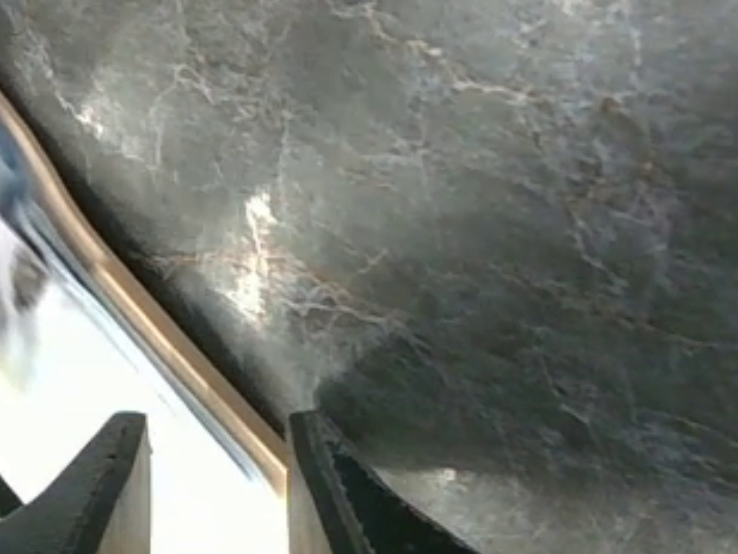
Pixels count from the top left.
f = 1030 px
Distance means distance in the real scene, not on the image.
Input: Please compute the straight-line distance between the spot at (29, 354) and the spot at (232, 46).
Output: 8.4 cm
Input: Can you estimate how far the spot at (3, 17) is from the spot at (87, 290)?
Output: 4.2 cm
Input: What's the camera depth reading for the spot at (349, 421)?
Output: 14.4 cm
